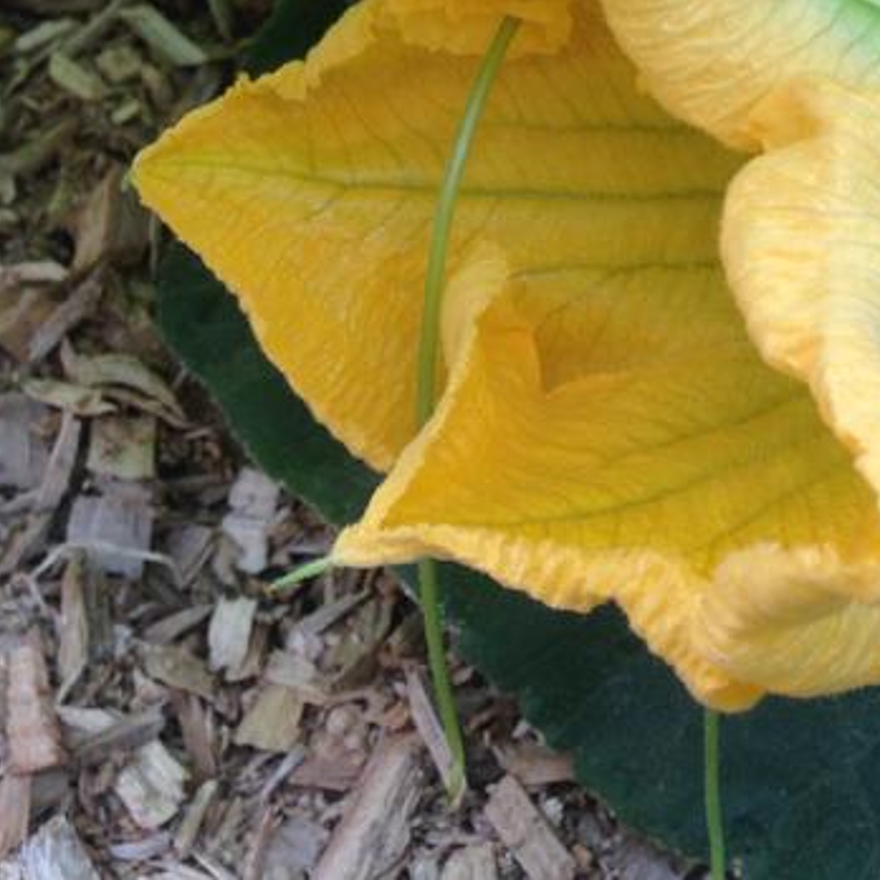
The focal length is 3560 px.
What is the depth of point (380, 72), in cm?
48.3
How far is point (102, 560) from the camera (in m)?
0.635
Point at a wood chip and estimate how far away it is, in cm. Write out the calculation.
Pixel: (31, 711)
Endpoints: (24, 638), (36, 772)
Apparent size = √((36 - 24)² + (772 - 638)²) = 135 px
Actual size ≈ 2.3 cm
Depth = focal length × actual size / apparent size = 3560 × 2.3 / 135 = 60.7 cm
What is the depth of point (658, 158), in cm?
48.8
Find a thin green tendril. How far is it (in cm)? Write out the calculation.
Pixel: (428, 390)
Endpoints: (451, 800), (504, 18)
Apparent size = √((504 - 451)² + (800 - 18)²) = 784 px
Actual size ≈ 10.4 cm
Depth = focal length × actual size / apparent size = 3560 × 10.4 / 784 = 47.2 cm
